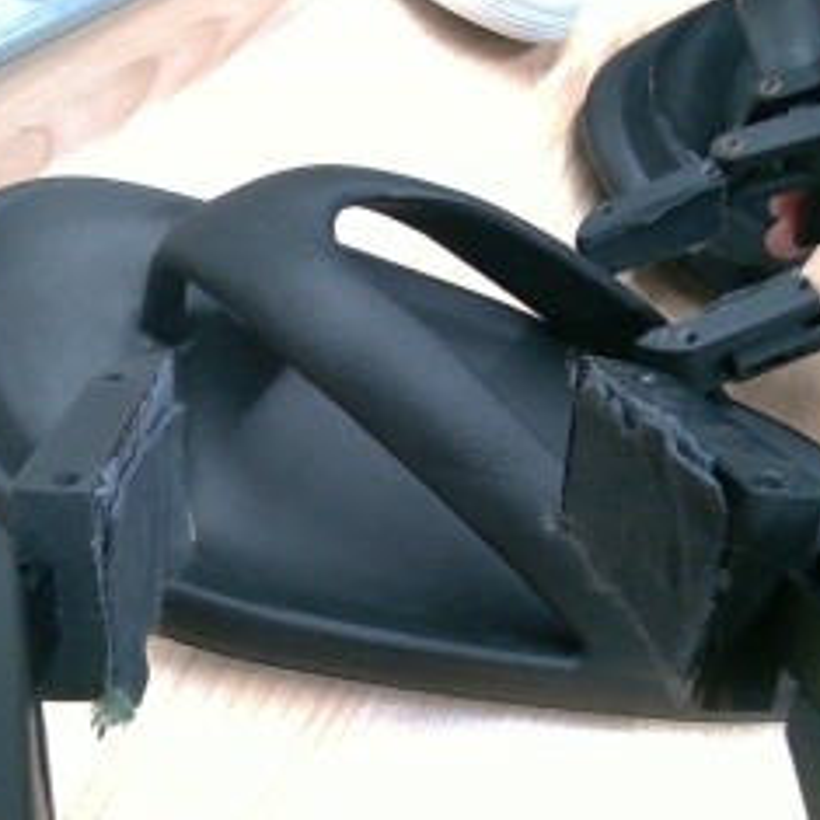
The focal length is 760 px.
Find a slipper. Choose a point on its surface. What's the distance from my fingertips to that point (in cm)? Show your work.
Where the fingertips would meet: at (367, 415), depth: about 11.2 cm
Slipper: at (368, 389), depth: about 14.9 cm
Forward = object depth - fingertip depth = 14.9 - 11.2 = 3.7 cm
Right of the fingertips: about 0.3 cm
Down from the fingertips: about -0.4 cm
Distance = sqrt(forward^2 + right^2 + down^2) = sqrt(3.7^2 + 0.3^2 + (-0.4)^2) = 3.7 cm
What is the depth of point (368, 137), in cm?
26.8
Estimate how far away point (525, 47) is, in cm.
32.6
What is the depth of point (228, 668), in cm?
17.3
